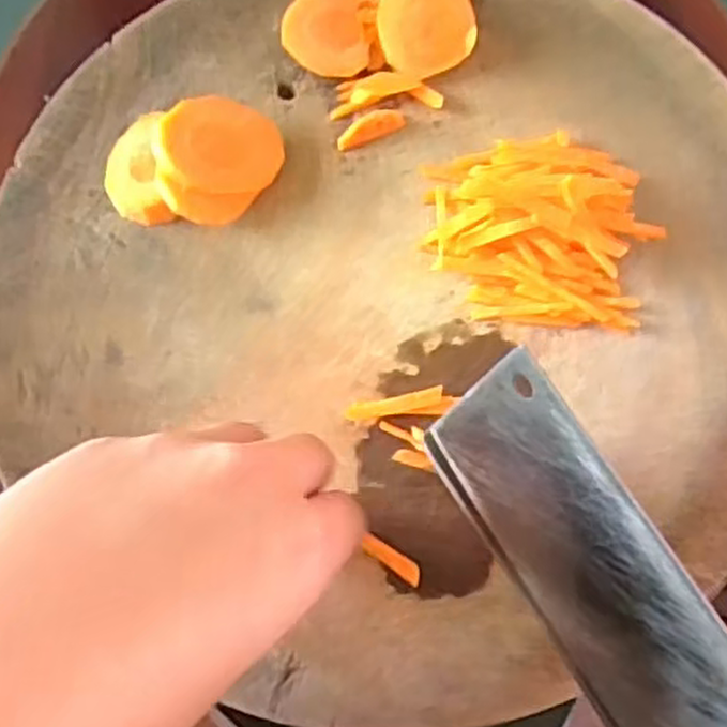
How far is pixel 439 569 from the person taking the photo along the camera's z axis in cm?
31.4

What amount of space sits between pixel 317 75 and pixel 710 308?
197mm

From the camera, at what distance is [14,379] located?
1.126 ft

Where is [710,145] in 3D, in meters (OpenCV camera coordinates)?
(0.149, -0.094, 0.356)

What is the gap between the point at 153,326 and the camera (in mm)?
349

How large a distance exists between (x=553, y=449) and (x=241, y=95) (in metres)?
0.224

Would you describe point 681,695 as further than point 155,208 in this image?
No

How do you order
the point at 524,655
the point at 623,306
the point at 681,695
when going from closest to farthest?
1. the point at 681,695
2. the point at 524,655
3. the point at 623,306

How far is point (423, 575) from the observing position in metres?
0.313

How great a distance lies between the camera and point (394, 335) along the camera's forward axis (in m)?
0.343

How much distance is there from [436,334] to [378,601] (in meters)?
0.108

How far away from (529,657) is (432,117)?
0.752ft

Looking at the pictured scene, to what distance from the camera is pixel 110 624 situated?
18.1 cm

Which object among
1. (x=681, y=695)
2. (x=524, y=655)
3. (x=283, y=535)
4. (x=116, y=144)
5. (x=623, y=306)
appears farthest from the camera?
(x=116, y=144)

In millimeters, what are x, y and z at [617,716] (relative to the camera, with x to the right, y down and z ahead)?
(85, 118, 273)

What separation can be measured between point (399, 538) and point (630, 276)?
14.3cm

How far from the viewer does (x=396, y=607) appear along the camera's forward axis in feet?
1.016

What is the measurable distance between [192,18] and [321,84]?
7.2 cm

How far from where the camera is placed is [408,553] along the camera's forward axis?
31.6 cm

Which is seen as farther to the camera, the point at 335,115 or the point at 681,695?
the point at 335,115

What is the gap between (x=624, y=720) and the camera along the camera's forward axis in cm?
27.2

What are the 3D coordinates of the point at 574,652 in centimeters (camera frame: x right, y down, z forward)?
(7.2, 9.9, 28.2)

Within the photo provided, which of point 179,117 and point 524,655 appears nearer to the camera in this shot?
point 524,655
